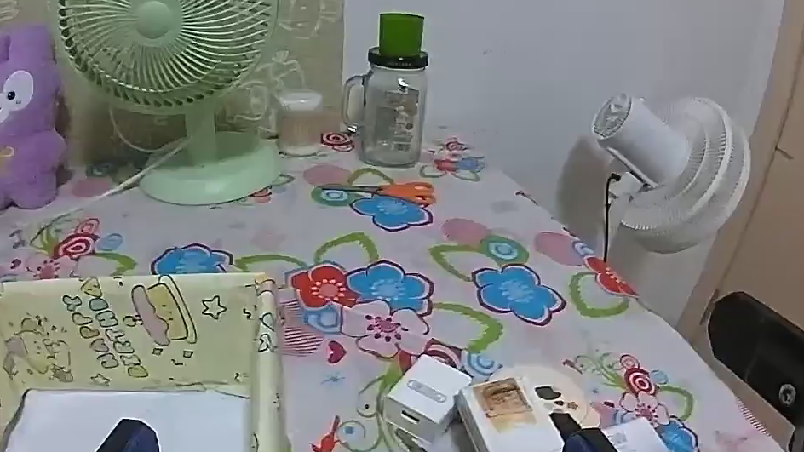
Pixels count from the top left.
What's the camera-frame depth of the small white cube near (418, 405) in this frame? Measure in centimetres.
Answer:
31.1 centimetres
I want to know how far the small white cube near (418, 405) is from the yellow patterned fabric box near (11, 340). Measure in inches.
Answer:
10.4 inches
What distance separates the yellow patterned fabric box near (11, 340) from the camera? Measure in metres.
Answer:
0.282 metres
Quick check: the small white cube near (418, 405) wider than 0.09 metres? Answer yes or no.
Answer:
no
